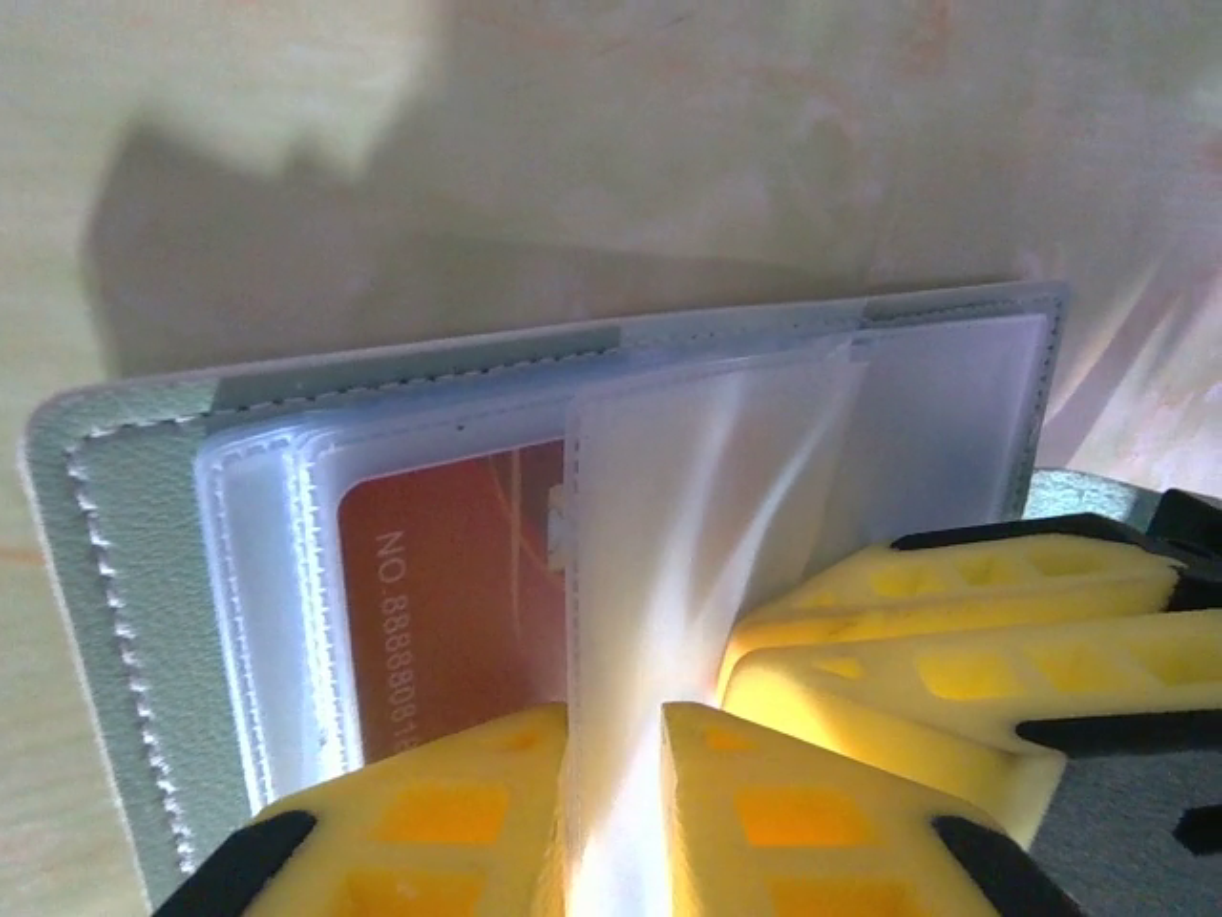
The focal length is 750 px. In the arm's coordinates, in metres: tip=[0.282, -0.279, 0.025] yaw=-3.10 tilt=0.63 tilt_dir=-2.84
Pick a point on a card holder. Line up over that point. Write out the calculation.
Card holder: pixel (115, 574)
Going straight down, the gripper lands at: (601, 675)
Error right in the image ~ -0.049 m
Error up in the image ~ 0.026 m
Image right, in the arm's axes = (cos(yaw), sin(yaw)) = (cos(-3.10), sin(-3.10)) = (-0.999, -0.042)
Image up, in the arm's axes = (-sin(yaw), cos(yaw)) = (0.042, -0.999)
Move = error right * image right + error up * image up = -0.049 * (-0.999, -0.042) + 0.026 * (0.042, -0.999) = (0.050, -0.024) m
New position = tip + move = (0.282, -0.279) + (0.050, -0.024) = (0.332, -0.303) m
Distance to move = sqrt(0.050**2 + (-0.024)**2) = 0.055 m
Lined up before the move (within 0.02 m)? 0.055 >= 0.02, so no
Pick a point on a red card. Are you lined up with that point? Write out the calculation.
Red card: pixel (449, 574)
Going straight down, the gripper lands at: (601, 675)
Error right in the image ~ -0.020 m
Error up in the image ~ 0.022 m
Image right, in the arm's axes = (cos(yaw), sin(yaw)) = (cos(-3.10), sin(-3.10)) = (-0.999, -0.042)
Image up, in the arm's axes = (-sin(yaw), cos(yaw)) = (0.042, -0.999)
Move = error right * image right + error up * image up = -0.020 * (-0.999, -0.042) + 0.022 * (0.042, -0.999) = (0.021, -0.021) m
New position = tip + move = (0.282, -0.279) + (0.021, -0.021) = (0.303, -0.300) m
Distance to move = sqrt(0.021**2 + (-0.021)**2) = 0.030 m
Lined up (within 0.02 m)? 0.030 >= 0.02, so no
